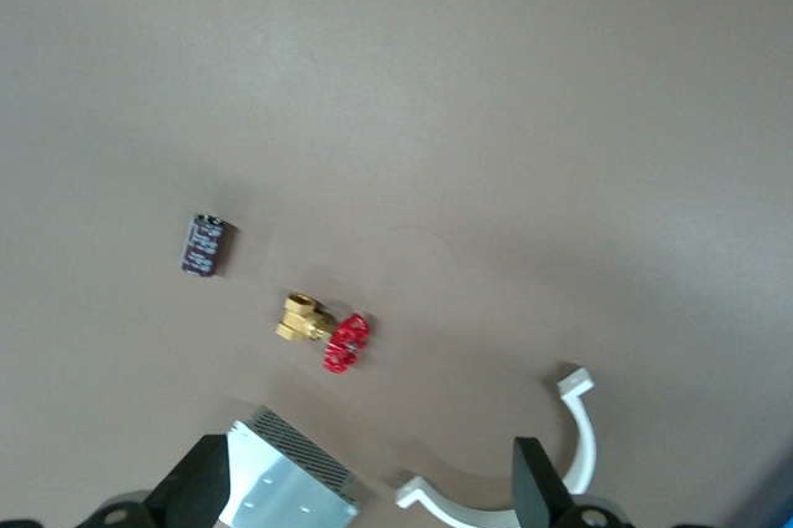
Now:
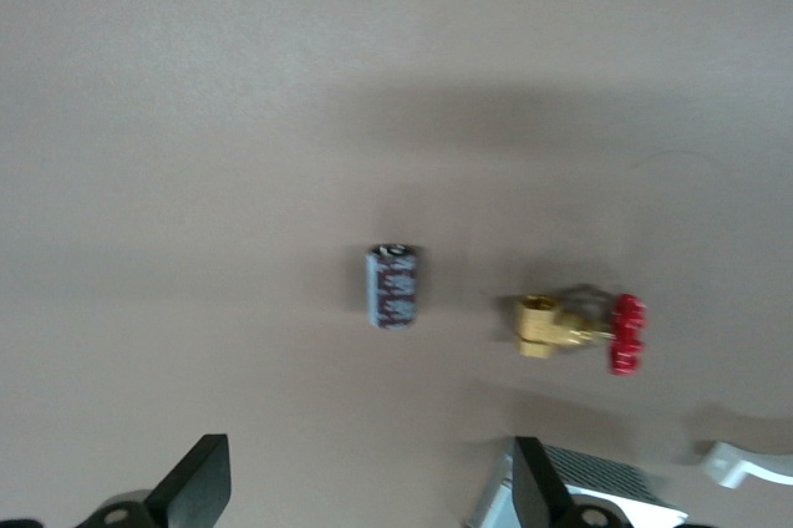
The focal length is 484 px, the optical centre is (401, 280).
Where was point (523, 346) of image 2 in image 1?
[279, 327]
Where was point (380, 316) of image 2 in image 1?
[184, 261]
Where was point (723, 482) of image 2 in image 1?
[398, 501]
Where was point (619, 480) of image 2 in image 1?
[325, 470]
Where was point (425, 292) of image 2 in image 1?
[231, 262]
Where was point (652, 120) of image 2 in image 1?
[414, 200]
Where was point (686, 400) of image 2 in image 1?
[400, 428]
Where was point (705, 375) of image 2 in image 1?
[417, 412]
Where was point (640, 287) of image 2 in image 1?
[381, 319]
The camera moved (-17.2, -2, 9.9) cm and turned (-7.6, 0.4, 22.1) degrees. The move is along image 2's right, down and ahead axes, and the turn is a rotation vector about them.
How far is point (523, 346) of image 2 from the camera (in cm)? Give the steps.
Same point in image 1: (279, 327)
Lens distortion: small
Corrected for the turn = (279, 327) rotated by (7.6, -0.4, -22.1) degrees = (291, 307)
Disparity in x = 291 - 523 = -232 px
Pixels from centre = 291 - 401 = -110 px
Depth = (focal length * move right - pixels from centre * move ahead) / disparity = (484 * (-17.2) - (-110) * 9.9) / (-232) = (-8324.8 - (-1089)) / (-232) = -7235.8 / (-232) = 31.2 cm
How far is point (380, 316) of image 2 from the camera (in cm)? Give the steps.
Same point in image 1: (184, 261)
Lens distortion: small
Corrected for the turn = (184, 261) rotated by (7.6, -0.4, -22.1) degrees = (176, 282)
Disparity in x = 176 - 380 = -204 px
Pixels from centre = 176 - 401 = -225 px
Depth = (focal length * move right - pixels from centre * move ahead) / disparity = (484 * (-17.2) - (-225) * 9.9) / (-204) = (-8324.8 - (-2227.5)) / (-204) = -6097.3 / (-204) = 29.9 cm
